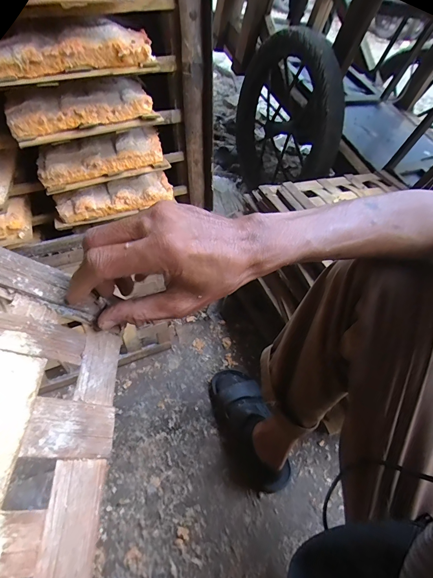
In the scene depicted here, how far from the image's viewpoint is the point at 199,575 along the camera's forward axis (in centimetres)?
56.1

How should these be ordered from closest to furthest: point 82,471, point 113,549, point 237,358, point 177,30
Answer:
point 82,471 < point 177,30 < point 113,549 < point 237,358

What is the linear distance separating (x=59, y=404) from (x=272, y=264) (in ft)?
0.616

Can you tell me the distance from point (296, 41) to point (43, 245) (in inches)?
37.93

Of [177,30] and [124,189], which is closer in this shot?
[177,30]

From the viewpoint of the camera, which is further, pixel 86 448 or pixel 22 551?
pixel 86 448

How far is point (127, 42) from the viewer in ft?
1.460

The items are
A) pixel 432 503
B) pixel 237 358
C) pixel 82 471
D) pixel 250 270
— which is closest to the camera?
pixel 82 471

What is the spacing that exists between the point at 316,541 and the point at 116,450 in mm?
487

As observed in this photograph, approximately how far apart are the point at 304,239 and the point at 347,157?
91.9 centimetres

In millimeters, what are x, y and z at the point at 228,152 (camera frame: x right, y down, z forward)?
(52, -616, 1411)

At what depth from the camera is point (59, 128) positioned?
0.479 meters

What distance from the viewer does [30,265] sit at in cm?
22.9

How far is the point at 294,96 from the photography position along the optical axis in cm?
118.3

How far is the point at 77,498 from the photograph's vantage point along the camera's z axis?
0.616ft

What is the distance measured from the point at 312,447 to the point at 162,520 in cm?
34.9

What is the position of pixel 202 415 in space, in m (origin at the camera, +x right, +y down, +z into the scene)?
(-0.033, 0.300, 0.746)

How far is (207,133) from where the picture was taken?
2.066 ft

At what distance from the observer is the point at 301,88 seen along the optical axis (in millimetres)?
1178

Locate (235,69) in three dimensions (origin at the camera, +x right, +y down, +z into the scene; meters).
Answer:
(0.080, -0.920, 1.314)

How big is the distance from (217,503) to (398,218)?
0.629 m

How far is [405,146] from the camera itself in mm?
1020

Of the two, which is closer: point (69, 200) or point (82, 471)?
point (82, 471)
